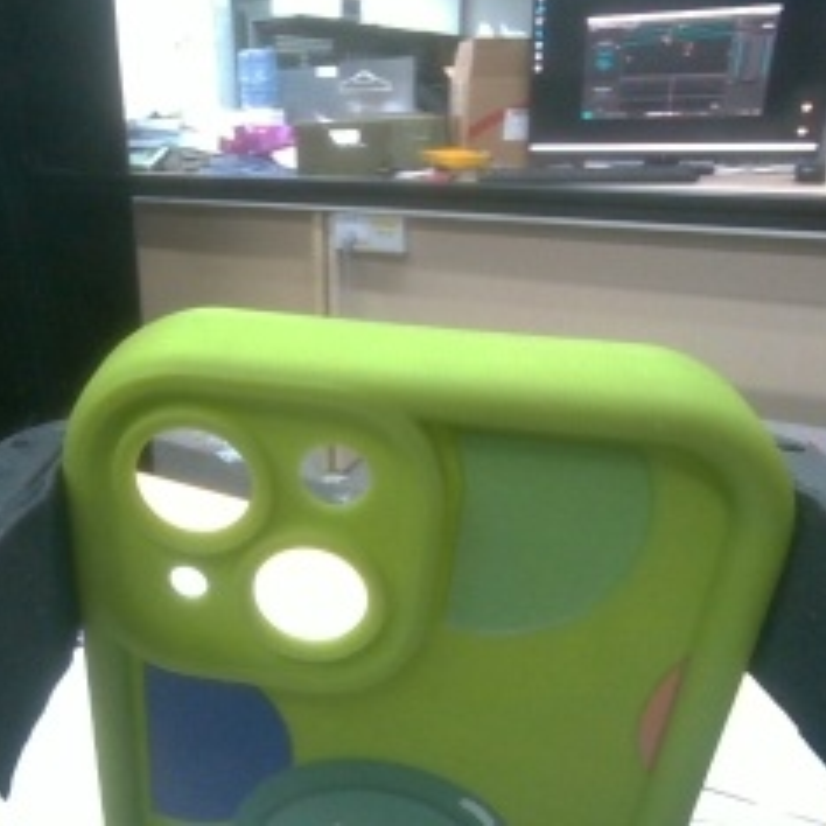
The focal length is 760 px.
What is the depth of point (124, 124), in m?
1.33
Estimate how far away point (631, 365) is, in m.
0.08
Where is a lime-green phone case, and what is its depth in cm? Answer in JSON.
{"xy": [435, 642], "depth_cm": 8.6}
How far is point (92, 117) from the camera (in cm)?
135.0
